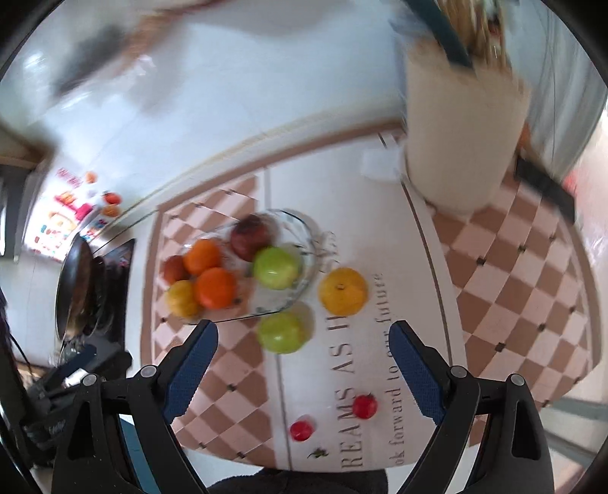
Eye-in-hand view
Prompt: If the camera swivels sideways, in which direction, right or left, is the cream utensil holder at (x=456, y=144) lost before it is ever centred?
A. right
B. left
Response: B.

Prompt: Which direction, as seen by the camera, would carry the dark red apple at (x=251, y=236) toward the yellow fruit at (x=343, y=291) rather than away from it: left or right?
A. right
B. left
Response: A.

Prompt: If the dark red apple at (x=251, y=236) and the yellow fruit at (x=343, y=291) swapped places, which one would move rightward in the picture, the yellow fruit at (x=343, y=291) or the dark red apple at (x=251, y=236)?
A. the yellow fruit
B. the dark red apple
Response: B.

